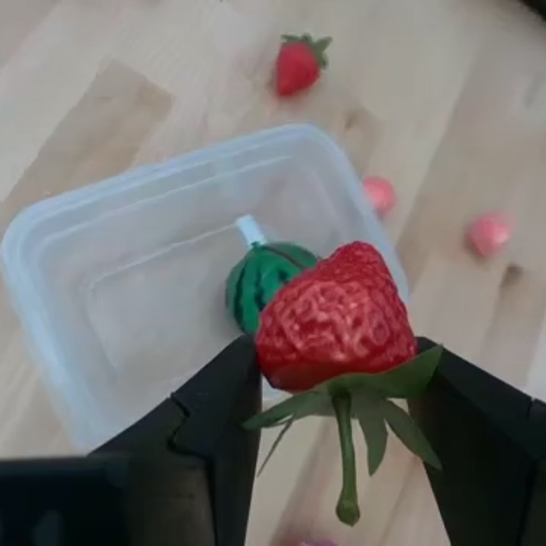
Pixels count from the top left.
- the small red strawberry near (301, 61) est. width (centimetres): 3.2
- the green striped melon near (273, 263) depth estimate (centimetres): 27.0
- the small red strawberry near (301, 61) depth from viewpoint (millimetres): 339
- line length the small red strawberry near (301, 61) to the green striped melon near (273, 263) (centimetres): 15.8
